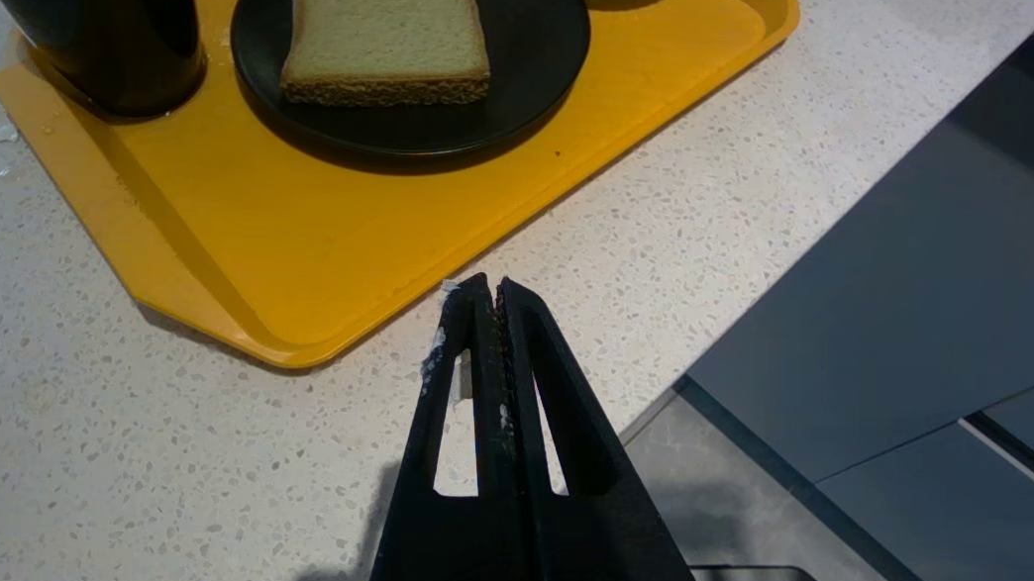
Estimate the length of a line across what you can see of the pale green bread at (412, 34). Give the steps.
Physical size ≈ 10.2 cm
Edges: (293, 34), (482, 34)
Apparent size = 482 − 293 = 189 px
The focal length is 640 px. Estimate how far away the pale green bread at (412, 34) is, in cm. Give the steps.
Distance from the camera = focal length × physical size / apparent size = 640 × 10.2 / 189 = 34.5 cm
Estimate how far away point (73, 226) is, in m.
0.319
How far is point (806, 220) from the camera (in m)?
0.325
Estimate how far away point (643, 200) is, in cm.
32.9
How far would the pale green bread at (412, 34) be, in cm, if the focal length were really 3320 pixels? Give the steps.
Distance from the camera = focal length × physical size / apparent size = 3320 × 10.2 / 189 = 179.2 cm
